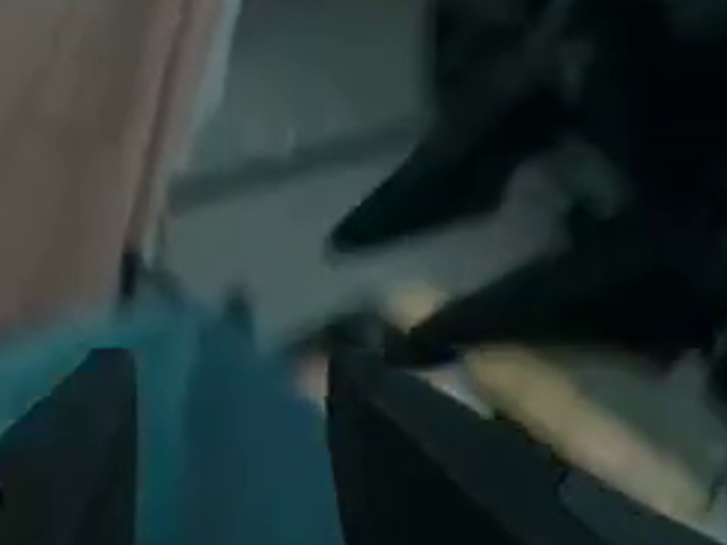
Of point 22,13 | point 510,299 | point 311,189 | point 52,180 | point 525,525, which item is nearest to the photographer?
point 525,525

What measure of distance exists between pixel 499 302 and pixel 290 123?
2.94 meters

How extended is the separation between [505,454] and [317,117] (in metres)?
3.26

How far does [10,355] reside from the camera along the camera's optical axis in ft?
1.05

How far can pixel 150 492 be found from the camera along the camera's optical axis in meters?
0.38

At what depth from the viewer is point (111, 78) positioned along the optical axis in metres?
1.36

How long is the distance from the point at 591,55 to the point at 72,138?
1.18 meters

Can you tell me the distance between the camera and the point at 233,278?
2.33 m

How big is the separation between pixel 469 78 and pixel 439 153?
0.097 ft

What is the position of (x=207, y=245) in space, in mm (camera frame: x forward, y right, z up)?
(2415, -397, 68)

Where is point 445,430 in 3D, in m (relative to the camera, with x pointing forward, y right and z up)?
(0.088, 0.007, -0.014)

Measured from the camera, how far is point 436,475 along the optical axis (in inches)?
3.14

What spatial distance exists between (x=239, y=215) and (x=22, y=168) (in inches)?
50.66

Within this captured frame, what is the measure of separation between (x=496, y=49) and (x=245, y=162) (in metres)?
2.60

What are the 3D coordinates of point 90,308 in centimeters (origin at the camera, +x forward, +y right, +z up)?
(163.1, -47.3, -6.4)

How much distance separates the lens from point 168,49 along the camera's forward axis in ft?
4.59

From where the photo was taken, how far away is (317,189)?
2.90 m

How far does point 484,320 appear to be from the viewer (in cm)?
28.7

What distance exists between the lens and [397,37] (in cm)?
430.1

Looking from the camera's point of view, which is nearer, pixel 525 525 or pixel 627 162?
pixel 525 525

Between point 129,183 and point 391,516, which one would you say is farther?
point 129,183

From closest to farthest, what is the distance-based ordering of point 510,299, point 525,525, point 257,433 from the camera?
point 525,525, point 510,299, point 257,433

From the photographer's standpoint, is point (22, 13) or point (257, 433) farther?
point (22, 13)
